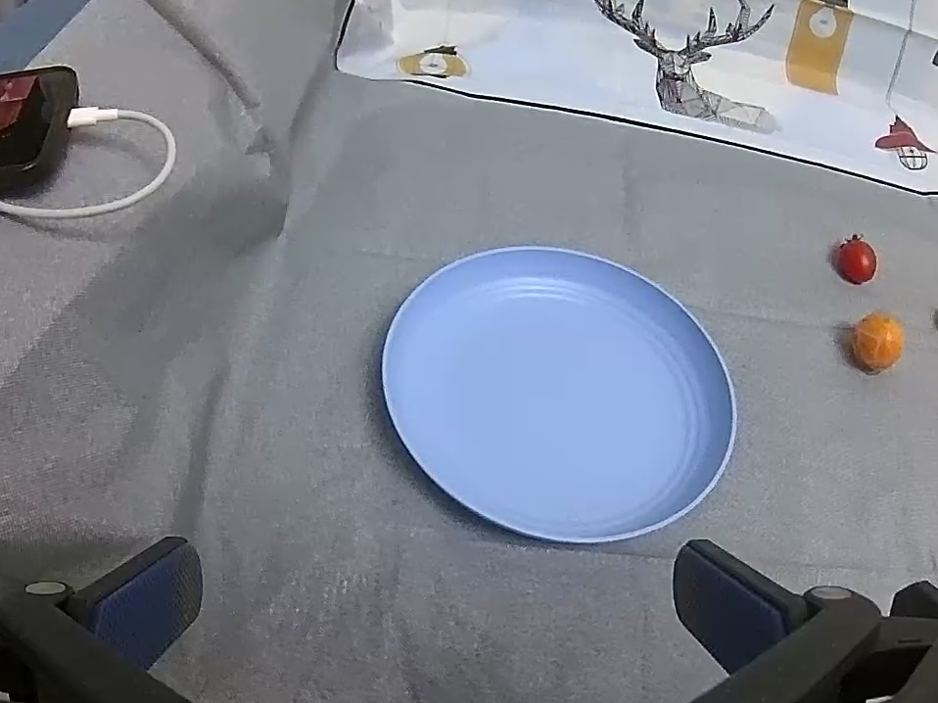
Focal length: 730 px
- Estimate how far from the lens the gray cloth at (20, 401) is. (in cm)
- Looks like 23 cm.
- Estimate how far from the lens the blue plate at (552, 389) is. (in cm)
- Looks like 40 cm.
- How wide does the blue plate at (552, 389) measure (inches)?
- 8 in or so.
